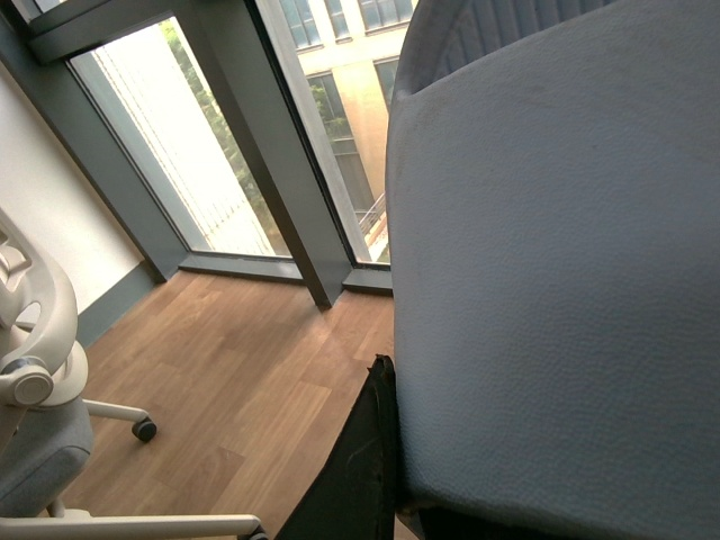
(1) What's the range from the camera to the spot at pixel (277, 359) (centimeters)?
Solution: 115.9 centimeters
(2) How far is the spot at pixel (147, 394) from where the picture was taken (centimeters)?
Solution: 122.2 centimeters
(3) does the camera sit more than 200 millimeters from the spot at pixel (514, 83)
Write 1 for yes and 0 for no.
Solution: 0
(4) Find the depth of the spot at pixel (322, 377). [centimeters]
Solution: 106.1 centimeters
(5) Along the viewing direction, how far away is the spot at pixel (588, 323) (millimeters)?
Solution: 63 millimeters
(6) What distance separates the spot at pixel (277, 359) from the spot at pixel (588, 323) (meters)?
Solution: 1.142 meters
